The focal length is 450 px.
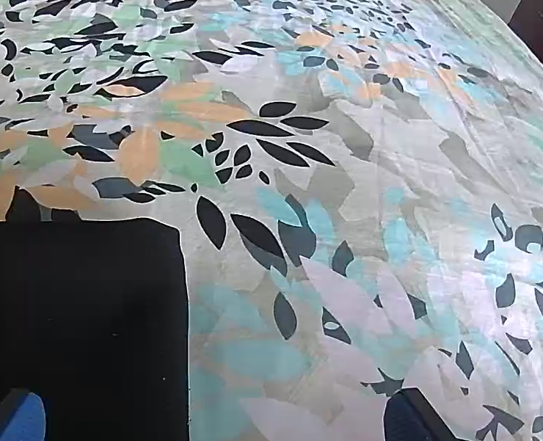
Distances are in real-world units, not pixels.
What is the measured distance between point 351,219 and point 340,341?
9.1cm

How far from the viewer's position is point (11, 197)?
0.22 metres

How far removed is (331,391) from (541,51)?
1.96 metres

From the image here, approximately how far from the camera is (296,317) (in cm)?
22.1

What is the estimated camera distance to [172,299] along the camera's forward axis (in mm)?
195

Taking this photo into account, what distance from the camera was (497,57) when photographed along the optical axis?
0.64 metres

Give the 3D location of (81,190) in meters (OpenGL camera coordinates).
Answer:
(-0.106, 0.019, -0.240)

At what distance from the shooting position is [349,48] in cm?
47.1

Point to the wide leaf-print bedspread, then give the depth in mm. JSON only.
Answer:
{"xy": [352, 146], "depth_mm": 345}

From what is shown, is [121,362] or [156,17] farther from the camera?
[156,17]

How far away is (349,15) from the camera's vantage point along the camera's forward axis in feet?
1.78

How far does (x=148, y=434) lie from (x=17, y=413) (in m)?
0.08

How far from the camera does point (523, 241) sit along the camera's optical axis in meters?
0.34

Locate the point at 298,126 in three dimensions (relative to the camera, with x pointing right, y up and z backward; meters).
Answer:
(0.021, 0.072, -0.344)

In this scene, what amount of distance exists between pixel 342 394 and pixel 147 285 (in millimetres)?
103

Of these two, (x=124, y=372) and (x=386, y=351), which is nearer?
(x=124, y=372)

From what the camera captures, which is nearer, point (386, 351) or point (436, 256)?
point (386, 351)

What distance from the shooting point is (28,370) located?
154 millimetres
